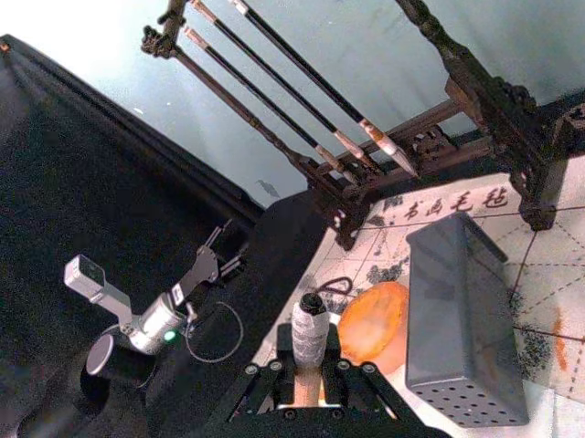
How far back from the lens is point (98, 75)?
[a] 320 cm [b] 92 cm [c] 172 cm [d] 49 cm
Answer:
b
Please compute the straight-line distance between point (520, 241) and point (98, 75).
[a] 142 cm [b] 101 cm [c] 283 cm [d] 201 cm
Answer:
b
Compute the depth of point (325, 421) in camera coordinates.
[a] 10 cm [b] 23 cm
Answer:
a
